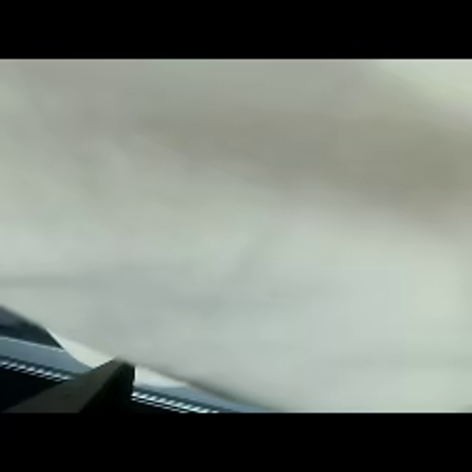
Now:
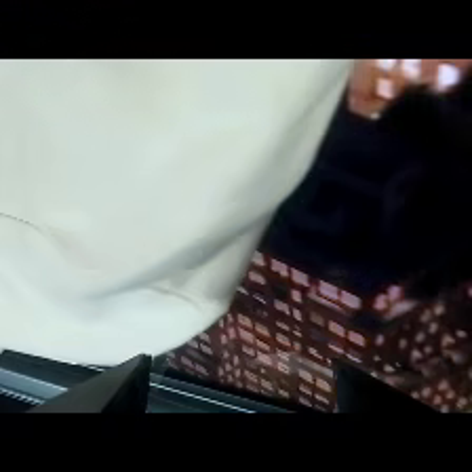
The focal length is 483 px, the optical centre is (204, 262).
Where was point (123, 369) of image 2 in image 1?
on the gripper
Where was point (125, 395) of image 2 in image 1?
on the gripper
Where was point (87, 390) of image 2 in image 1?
on the gripper
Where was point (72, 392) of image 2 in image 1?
on the gripper
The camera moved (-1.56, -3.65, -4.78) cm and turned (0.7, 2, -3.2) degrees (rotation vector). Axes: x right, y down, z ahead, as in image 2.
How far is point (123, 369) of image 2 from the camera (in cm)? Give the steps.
Match in image 1: it moves with the camera, so can't triangulate
Estimated depth ≈ 13.8 cm
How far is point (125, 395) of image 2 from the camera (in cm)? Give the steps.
Match in image 1: it moves with the camera, so can't triangulate
Estimated depth ≈ 12.9 cm
